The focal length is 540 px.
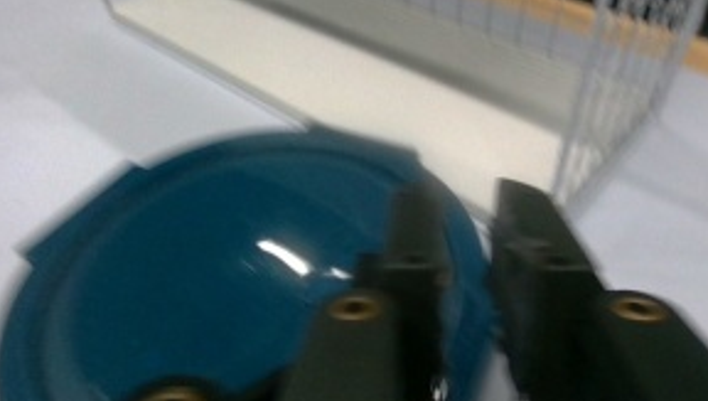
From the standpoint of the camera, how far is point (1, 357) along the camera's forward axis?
158 mm

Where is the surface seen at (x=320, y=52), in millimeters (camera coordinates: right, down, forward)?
(-22, -103, 379)

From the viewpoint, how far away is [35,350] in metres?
0.16

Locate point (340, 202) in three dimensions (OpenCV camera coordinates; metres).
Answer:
(-0.004, 0.001, 0.194)

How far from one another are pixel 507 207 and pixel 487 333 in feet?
0.23

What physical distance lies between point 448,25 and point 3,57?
33.3 cm

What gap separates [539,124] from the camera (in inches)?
11.93

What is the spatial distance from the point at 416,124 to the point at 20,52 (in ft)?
1.04

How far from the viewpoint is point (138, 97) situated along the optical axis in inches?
14.79

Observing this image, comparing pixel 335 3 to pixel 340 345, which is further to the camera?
pixel 335 3

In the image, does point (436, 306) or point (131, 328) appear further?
point (131, 328)

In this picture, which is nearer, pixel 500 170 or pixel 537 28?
pixel 500 170

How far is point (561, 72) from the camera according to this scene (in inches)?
13.45

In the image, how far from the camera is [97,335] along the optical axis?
0.16 metres

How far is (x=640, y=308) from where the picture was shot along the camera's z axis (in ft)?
0.21

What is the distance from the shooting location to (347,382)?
0.187 ft

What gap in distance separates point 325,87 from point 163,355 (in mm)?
221
